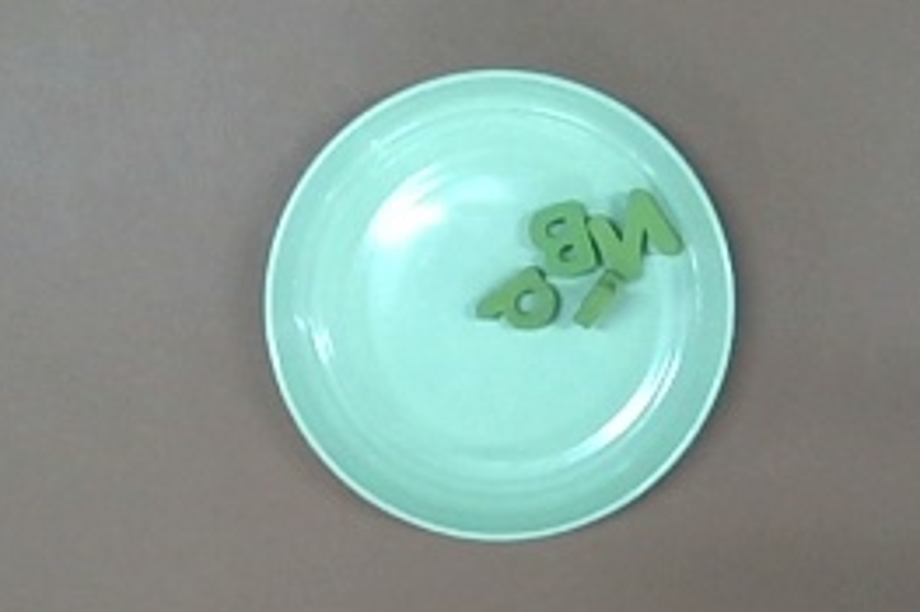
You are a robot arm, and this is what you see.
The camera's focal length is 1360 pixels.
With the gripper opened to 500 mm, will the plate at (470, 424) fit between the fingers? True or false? True
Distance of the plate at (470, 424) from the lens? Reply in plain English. The camera sees the plate at (470, 424) at a depth of 603 mm.
